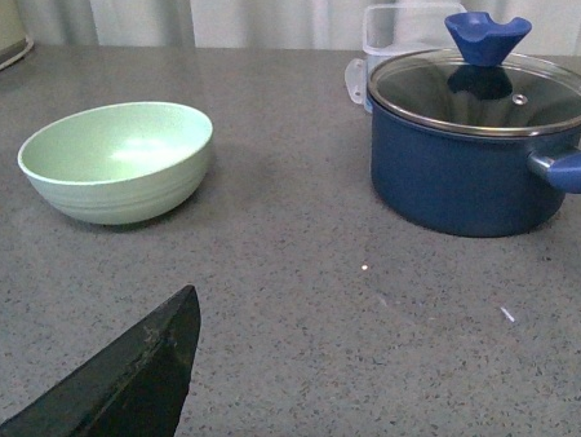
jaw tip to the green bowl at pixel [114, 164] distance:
15.7 in.
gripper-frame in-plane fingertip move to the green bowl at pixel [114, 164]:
8.5 in to the left, 5.2 in down.
